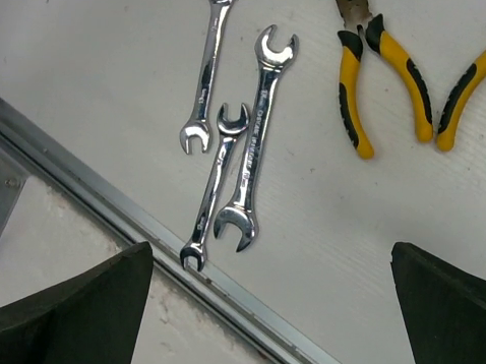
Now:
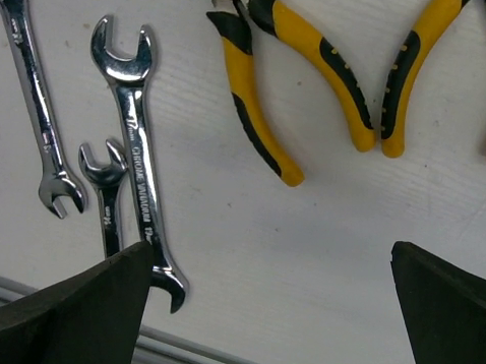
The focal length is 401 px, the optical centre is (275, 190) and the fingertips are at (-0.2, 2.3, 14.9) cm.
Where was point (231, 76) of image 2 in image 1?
[342, 72]
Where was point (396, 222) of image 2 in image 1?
[437, 211]
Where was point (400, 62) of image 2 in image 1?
[460, 81]
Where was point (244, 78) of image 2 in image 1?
[351, 74]
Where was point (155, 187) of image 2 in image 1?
[263, 144]
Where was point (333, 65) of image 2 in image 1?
[413, 74]
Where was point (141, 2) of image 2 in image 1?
[297, 21]
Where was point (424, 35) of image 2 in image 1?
[480, 66]
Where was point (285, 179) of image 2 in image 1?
[359, 151]
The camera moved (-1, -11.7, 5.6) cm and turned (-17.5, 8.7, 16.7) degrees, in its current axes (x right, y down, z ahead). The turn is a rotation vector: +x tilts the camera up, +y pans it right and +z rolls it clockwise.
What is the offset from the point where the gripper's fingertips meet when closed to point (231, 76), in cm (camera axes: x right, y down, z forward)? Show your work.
In image 1: (342, 72)
Lens distortion: small
With the camera's turn undone = (342, 72) rotated by (17.5, -8.7, -16.7) degrees = (225, -84)
Disparity in y = -84 − 76 = -160 px
Pixels from centre = -84 − 190 = -274 px
Depth = (focal length × move down − pixels from centre × move ahead) / disparity = (401 × (-11.7) − (-274) × 5.6) / (-160) = (-4691.7 − (-1534.4)) / (-160) = -3157.3 / (-160) = 19.7 cm
Right of the camera = (x − centre x) × depth / focal length = (231 − 275) × 19.7 / 401 = -2.2 cm
Down from the camera = (y − centre y) × depth / focal length = (76 − 190) × 19.7 / 401 = -5.6 cm
From the fingertips = (right, down, depth) − fingertips = (-2.2, -5.6, 19.7) − (-0.2, 2.3, 14.9) = (-2.0, -7.9, 4.8) cm
Between the fingers? no
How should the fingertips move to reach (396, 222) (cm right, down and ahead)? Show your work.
In image 1: (437, 211)
Lens distortion: small
With the camera's turn undone = (437, 211) rotated by (17.5, -8.7, -16.7) degrees = (357, 50)
Disparity in y = 50 − 222 = -172 px
Pixels from centre = 50 − 190 = -140 px
Depth = (focal length × move down − pixels from centre × move ahead) / disparity = (401 × (-11.7) − (-140) × 5.6) / (-172) = (-4691.7 − (-784)) / (-172) = -3907.7 / (-172) = 22.7 cm
Right of the camera = (x − centre x) × depth / focal length = (396 − 275) × 22.7 / 401 = 6.8 cm
Down from the camera = (y − centre y) × depth / focal length = (222 − 190) × 22.7 / 401 = 1.8 cm
From the fingertips = (right, down, depth) − fingertips = (6.8, 1.8, 22.7) − (-0.2, 2.3, 14.9) = (7.0, -0.5, 7.8) cm
Between the fingers? no
